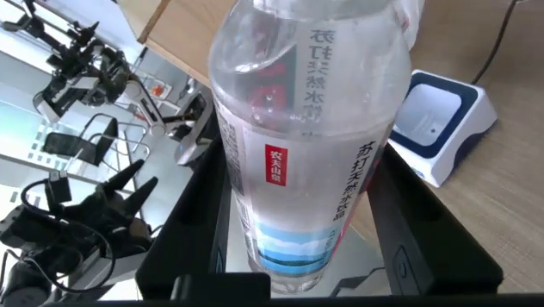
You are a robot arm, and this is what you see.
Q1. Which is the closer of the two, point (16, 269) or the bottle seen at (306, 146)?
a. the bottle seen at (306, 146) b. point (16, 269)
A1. a

